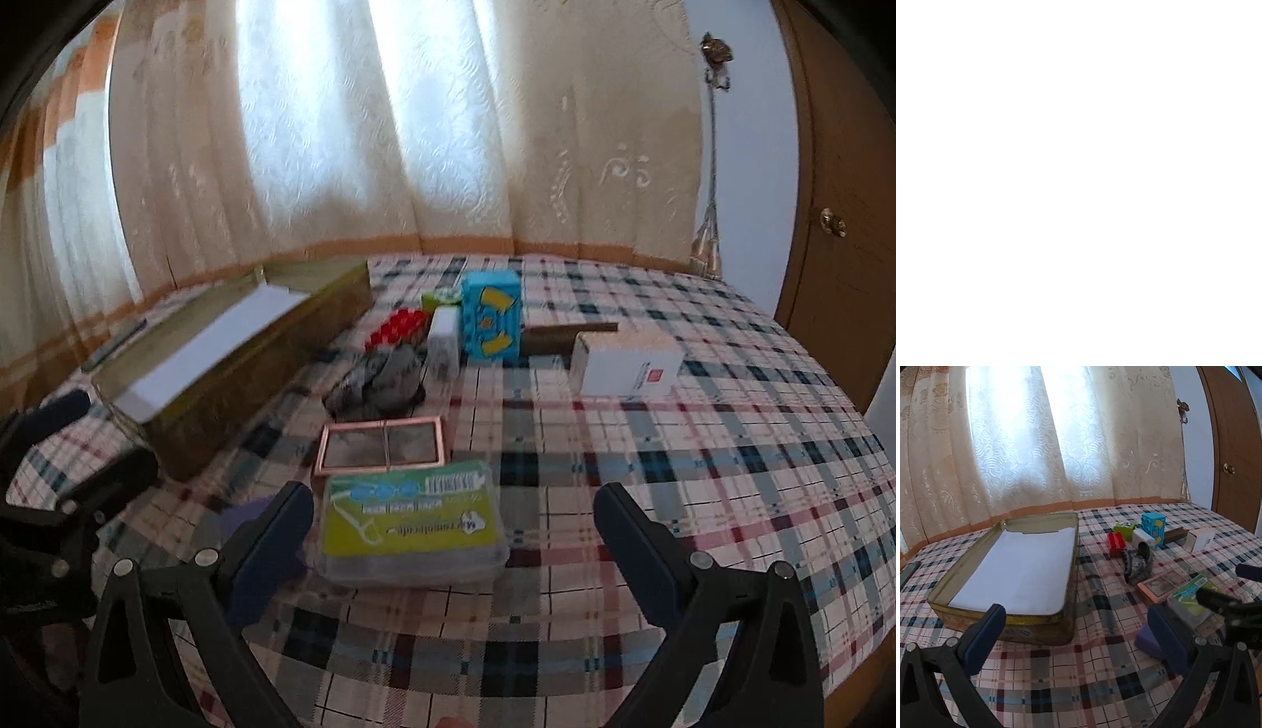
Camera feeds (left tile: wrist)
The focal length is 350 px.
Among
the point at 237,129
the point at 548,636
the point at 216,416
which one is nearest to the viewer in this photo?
the point at 548,636

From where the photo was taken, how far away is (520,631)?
10.9 cm

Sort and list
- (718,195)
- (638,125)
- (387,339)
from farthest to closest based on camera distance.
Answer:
(718,195), (638,125), (387,339)

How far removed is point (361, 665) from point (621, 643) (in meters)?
0.104

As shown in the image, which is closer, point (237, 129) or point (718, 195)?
point (237, 129)

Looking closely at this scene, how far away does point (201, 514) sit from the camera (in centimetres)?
15.1

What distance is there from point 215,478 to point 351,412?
10.0cm

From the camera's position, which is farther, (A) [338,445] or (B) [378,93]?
(B) [378,93]

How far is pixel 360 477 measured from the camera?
0.150m

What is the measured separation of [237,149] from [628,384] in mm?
655

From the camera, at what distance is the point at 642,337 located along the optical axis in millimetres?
210

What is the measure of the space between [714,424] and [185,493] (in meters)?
0.363

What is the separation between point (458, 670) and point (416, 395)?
0.166 meters

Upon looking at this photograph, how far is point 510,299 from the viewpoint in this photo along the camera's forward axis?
0.799 feet

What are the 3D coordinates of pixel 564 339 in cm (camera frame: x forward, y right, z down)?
(26.4, 9.0, -3.7)

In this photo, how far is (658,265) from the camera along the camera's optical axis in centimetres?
47.1

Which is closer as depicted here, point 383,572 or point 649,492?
point 383,572

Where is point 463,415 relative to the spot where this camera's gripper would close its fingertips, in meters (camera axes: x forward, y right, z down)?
(0.090, 0.006, -0.017)

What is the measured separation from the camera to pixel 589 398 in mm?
225

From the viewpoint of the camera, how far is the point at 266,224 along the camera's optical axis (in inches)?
19.56

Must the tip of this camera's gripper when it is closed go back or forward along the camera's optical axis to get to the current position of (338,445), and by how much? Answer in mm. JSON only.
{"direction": "forward", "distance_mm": 49}

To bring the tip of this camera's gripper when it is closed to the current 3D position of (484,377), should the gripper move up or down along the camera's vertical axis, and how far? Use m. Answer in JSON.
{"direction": "up", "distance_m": 0.043}

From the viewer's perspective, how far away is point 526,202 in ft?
1.495

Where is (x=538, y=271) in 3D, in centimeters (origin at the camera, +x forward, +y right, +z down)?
(44.4, 11.8, -15.6)

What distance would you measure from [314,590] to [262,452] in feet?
0.340

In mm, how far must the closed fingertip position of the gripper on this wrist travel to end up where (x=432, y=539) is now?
25

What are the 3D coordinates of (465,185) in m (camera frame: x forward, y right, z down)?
(0.442, 0.020, -0.292)
